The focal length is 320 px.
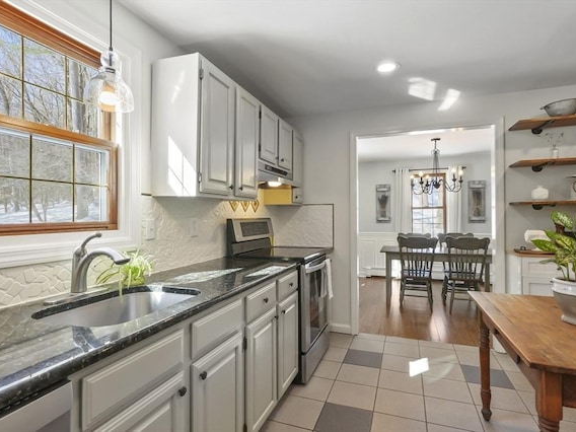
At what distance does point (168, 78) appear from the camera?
6.19 ft

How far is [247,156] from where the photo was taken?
2371 millimetres

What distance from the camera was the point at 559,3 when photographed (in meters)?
1.74

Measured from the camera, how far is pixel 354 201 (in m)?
3.43

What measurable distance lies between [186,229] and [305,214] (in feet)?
5.45

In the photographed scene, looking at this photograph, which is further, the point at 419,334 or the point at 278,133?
the point at 419,334

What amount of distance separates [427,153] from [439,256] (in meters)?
2.29

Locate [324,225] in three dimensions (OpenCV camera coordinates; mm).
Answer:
(392, 106, 3543)

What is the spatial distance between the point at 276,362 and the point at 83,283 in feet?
3.88

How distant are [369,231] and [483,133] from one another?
9.41 feet

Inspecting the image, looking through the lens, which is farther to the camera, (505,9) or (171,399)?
(505,9)

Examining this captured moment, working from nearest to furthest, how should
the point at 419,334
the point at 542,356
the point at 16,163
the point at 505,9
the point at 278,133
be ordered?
the point at 542,356 → the point at 16,163 → the point at 505,9 → the point at 278,133 → the point at 419,334

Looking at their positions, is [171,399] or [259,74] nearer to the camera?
[171,399]

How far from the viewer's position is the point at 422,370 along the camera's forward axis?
2.63 metres

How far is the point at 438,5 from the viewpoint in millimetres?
1756

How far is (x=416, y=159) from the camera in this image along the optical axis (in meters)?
6.44

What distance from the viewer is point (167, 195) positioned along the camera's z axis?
74.5 inches

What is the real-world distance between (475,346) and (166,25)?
3.66m

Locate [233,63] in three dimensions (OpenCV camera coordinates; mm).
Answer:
(-401, -1125, 2391)

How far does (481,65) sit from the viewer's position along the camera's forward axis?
2.43m

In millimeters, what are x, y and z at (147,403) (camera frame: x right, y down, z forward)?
(-443, 590, 1022)

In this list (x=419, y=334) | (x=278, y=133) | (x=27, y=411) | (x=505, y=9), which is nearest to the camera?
(x=27, y=411)

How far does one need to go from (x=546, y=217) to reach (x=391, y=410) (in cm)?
218
